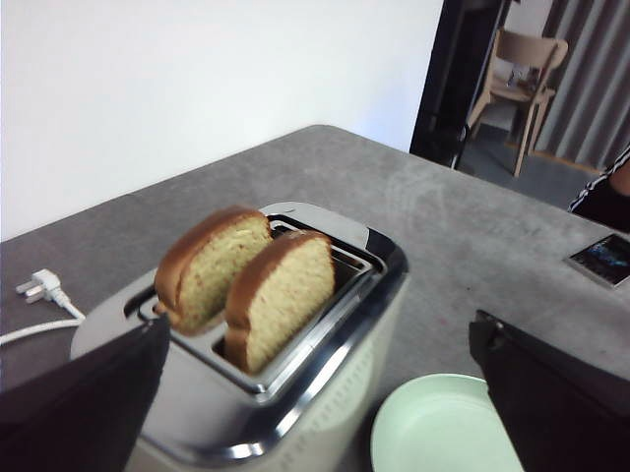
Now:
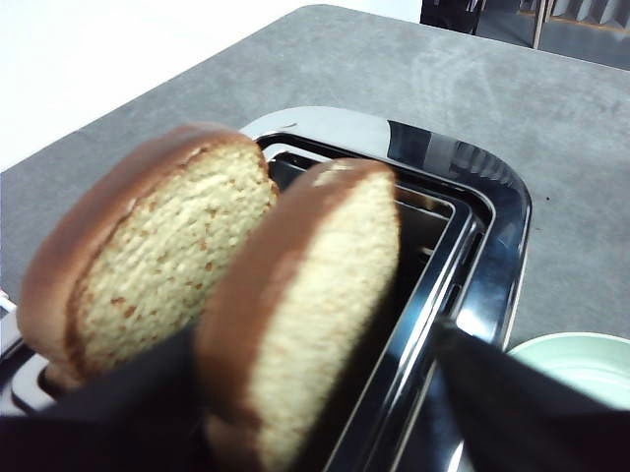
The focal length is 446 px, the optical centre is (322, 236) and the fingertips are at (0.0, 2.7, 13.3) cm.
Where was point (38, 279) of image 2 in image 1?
[169, 260]
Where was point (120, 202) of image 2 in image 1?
[208, 232]
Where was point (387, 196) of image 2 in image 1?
[326, 251]
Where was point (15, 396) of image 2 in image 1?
[140, 314]
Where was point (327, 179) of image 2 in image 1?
[295, 236]
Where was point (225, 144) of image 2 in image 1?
[253, 216]
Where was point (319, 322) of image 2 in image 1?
[282, 299]
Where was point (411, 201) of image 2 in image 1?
[347, 261]
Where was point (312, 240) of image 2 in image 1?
[283, 258]
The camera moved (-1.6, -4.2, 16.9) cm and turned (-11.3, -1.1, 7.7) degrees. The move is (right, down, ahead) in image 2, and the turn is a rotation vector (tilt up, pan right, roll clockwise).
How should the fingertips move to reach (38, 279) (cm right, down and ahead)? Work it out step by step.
Match in image 1: (169, 260)
Lens distortion: small
Corrected for the turn = (169, 260) rotated by (11.3, 1.1, -7.7) degrees = (177, 192)
Shift in x = 177 - 38 = 139 px
Pixels from centre = 177 - 322 = -145 px
Depth = (focal length * move right - pixels from centre * move ahead) / shift = (446 * (-1.6) - (-145) * 16.9) / 139 = (-713.6 - (-2450.5)) / 139 = 1736.9 / 139 = 12.5 cm
Right of the camera = (x - centre x) * depth / focal length = (38 - 322) * 12.5 / 446 = -8.0 cm
Down from the camera = (y - centre y) * depth / focal length = (279 - 236) * 12.5 / 446 = 1.2 cm
From the fingertips = (right, down, depth) - fingertips = (-8.0, 1.2, 12.5) - (0.0, 2.7, 13.3) = (-8.0, -1.5, -0.8) cm
Between the fingers? no
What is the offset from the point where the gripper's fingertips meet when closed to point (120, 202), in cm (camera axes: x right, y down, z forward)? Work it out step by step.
Match in image 1: (208, 232)
Lens distortion: small
Corrected for the turn = (208, 232) rotated by (11.3, 1.1, -7.7) degrees = (210, 158)
Shift in x = 210 - 120 = 90 px
Pixels from centre = 210 - 322 = -112 px
Depth = (focal length * move right - pixels from centre * move ahead) / shift = (446 * (-1.6) - (-112) * 16.9) / 90 = (-713.6 - (-1892.8)) / 90 = 1179.2 / 90 = 13.1 cm
Right of the camera = (x - centre x) * depth / focal length = (120 - 322) * 13.1 / 446 = -5.9 cm
Down from the camera = (y - centre y) * depth / focal length = (202 - 236) * 13.1 / 446 = -1.0 cm
From the fingertips = (right, down, depth) - fingertips = (-5.9, -1.0, 13.1) - (0.0, 2.7, 13.3) = (-5.9, -3.7, -0.2) cm
Between the fingers? no
